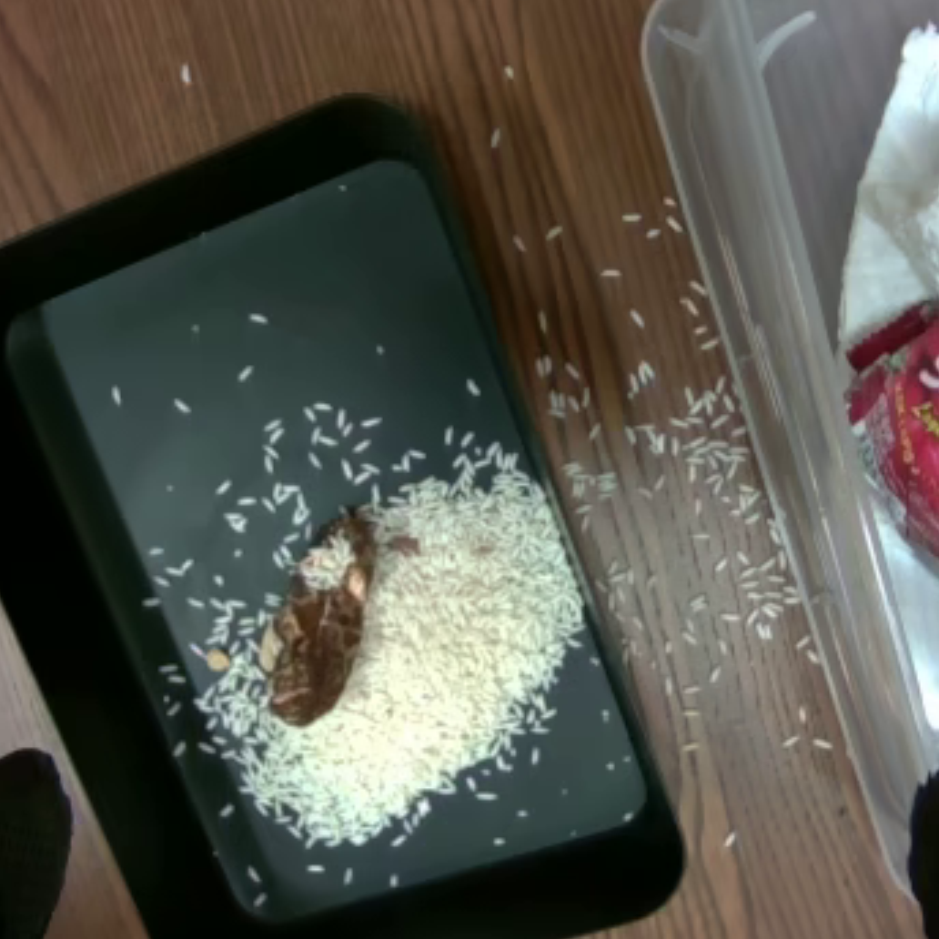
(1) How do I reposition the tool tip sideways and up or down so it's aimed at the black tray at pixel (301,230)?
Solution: Move 6.5 centimeters left and 2.0 centimeters up.
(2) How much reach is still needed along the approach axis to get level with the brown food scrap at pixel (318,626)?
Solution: About 17.3 centimeters.
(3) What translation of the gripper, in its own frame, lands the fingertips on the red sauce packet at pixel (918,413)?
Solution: It's 12.6 centimeters right, 2.3 centimeters down and 17.5 centimeters forward in the gripper's frame.
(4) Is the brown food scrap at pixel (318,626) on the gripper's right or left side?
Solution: Hmm, left.
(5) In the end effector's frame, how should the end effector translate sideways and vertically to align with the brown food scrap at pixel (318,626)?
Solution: It's 5.9 centimeters left and 9.8 centimeters down.
